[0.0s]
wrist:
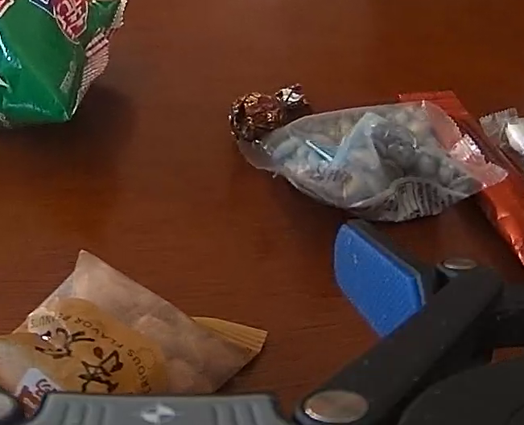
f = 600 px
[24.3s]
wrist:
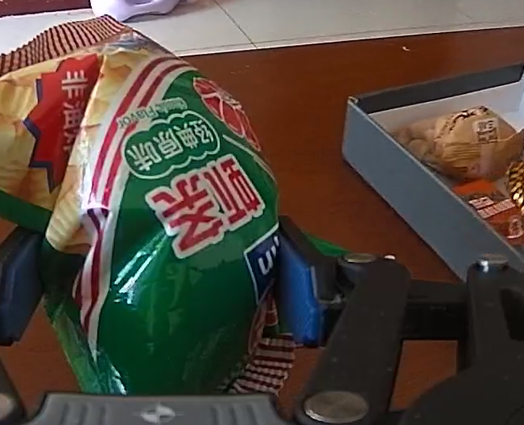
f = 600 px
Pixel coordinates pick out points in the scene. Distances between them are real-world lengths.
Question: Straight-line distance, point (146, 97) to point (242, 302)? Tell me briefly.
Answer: About 1.8 inches apart.

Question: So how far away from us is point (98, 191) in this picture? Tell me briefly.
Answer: Estimated at 4.3 inches.

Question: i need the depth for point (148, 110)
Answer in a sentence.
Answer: It's 4.6 inches away.

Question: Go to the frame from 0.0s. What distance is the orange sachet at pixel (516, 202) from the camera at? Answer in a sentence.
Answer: It's roughly 9.0 inches from the lens.

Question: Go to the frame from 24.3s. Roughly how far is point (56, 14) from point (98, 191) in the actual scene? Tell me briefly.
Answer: About 74.1 inches, straight-line.

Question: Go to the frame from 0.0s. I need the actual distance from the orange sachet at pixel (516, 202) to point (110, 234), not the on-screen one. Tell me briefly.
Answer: Best guess: 6.4 inches.

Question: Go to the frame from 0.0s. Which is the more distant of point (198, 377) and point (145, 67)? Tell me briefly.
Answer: Farther: point (145, 67)

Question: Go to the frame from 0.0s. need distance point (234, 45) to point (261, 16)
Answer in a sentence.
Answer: The distance is about 1.8 inches.

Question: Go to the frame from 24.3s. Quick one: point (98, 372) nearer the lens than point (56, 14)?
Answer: Yes.

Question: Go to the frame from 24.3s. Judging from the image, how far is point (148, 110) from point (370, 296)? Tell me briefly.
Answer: 2.2 inches

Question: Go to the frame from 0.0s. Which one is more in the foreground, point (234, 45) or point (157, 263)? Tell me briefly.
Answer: Should be point (157, 263).

